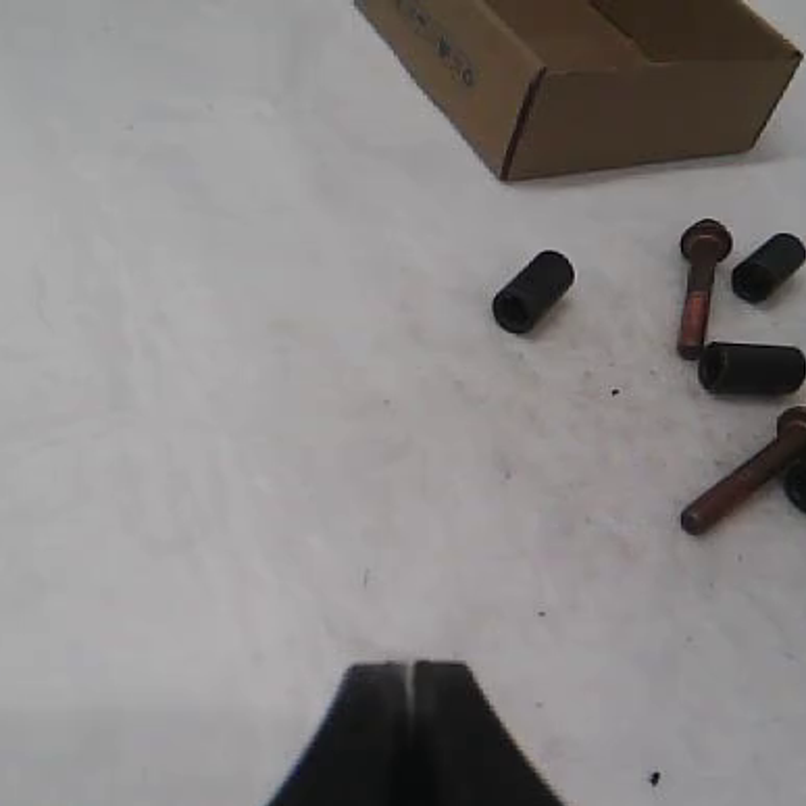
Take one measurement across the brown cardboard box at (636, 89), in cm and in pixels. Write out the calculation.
True span ~ 16.3 cm
Endpoints: (423, 89), (784, 89)
Span in pixels = 784 - 423 = 361 px
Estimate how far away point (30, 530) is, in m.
0.273
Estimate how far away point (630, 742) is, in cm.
26.9
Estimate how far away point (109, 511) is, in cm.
28.3
